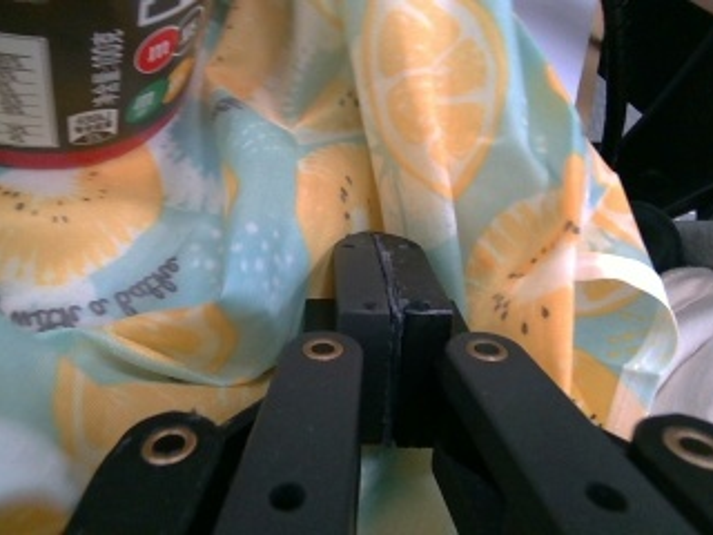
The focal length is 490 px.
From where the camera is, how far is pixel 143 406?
0.263ft

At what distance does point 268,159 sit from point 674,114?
0.338m

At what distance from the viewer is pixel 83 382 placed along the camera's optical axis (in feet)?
0.270

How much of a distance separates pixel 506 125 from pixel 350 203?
0.148 feet

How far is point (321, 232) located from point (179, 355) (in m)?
0.036

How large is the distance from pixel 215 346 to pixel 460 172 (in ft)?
0.235

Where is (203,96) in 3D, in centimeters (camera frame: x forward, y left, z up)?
(11.3, 3.6, 4.1)

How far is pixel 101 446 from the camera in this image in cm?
7.8

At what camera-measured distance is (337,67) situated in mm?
124

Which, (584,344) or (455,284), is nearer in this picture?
(455,284)

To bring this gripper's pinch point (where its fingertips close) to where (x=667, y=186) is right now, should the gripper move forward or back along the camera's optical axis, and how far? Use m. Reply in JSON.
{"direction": "forward", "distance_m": 0.256}

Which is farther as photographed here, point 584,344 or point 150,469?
point 584,344

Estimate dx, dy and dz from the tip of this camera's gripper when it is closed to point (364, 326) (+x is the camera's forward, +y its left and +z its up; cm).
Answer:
(-3.3, 0.1, -0.8)

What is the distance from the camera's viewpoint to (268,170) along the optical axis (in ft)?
0.359

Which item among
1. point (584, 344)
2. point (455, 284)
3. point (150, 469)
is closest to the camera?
point (150, 469)

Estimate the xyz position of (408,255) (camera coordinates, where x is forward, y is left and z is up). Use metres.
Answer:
(0.096, -0.010, 0.002)

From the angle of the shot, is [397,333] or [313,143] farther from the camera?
[313,143]

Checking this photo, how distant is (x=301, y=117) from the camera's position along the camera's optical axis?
0.123 metres

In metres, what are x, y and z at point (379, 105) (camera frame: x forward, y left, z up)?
(0.114, -0.005, 0.038)

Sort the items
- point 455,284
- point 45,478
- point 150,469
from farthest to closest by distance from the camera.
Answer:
point 455,284 → point 45,478 → point 150,469

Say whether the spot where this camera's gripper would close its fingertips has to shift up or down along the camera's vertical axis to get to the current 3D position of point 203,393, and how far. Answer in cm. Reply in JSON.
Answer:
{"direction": "down", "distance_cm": 1.9}

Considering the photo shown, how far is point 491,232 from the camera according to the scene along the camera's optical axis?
0.389 feet

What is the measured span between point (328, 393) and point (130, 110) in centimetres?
6.3

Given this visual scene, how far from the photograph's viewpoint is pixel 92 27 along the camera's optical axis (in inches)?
2.54

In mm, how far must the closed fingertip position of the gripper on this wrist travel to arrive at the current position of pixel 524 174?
45

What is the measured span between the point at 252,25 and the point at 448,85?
0.052 metres

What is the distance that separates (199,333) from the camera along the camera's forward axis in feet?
0.304
